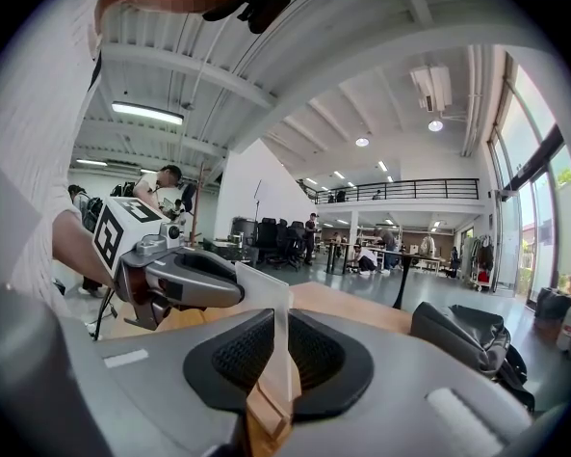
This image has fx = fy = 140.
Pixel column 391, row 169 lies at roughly 4.76 m from the camera.
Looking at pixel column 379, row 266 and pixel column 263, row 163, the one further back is pixel column 379, row 266.
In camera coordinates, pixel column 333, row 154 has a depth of 5.30 m.
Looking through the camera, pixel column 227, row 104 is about 1.66 m away.
